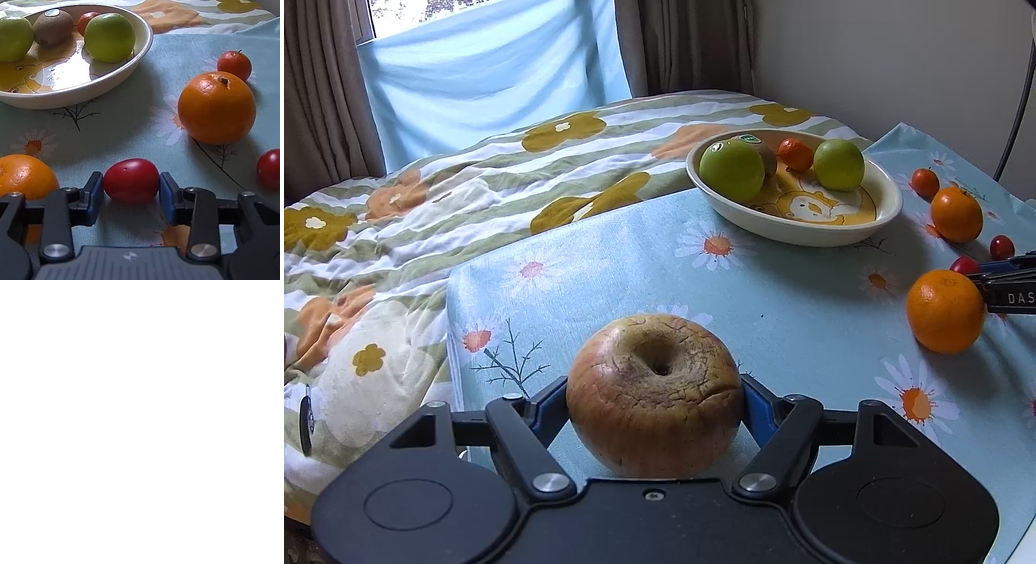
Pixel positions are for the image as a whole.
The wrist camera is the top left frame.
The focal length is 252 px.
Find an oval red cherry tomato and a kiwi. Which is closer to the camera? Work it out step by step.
Oval red cherry tomato: at (131, 178), depth: about 13.2 cm
Kiwi: at (53, 26), depth: about 27.4 cm
Comparison: 13.2 < 27.4
Closer: oval red cherry tomato
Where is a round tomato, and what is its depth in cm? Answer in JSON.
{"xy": [277, 168], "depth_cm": 14.8}
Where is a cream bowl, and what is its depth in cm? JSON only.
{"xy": [46, 103], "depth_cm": 19.8}
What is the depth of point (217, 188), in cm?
16.5
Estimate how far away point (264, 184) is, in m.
0.155
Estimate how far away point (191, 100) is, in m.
0.175
